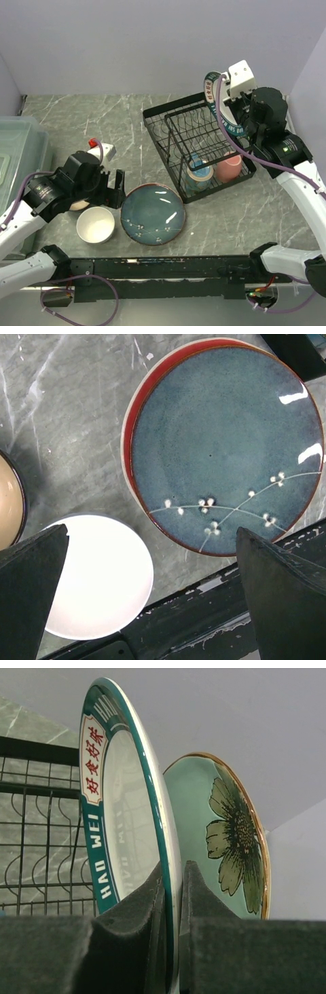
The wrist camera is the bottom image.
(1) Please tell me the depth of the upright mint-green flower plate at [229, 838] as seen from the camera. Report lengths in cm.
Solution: 20.4 centimetres.
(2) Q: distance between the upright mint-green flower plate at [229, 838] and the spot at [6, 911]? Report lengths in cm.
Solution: 38.1 centimetres.
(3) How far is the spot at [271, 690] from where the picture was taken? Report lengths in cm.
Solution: 44.7 centimetres.
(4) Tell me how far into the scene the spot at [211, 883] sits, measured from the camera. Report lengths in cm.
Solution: 22.1 centimetres.
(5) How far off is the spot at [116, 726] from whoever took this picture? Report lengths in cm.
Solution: 19.1 centimetres.
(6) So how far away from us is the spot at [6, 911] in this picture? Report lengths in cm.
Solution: 44.6 centimetres.
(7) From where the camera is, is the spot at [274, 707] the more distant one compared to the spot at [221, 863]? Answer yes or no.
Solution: Yes.
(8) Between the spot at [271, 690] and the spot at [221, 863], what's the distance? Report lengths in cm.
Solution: 36.2 centimetres.
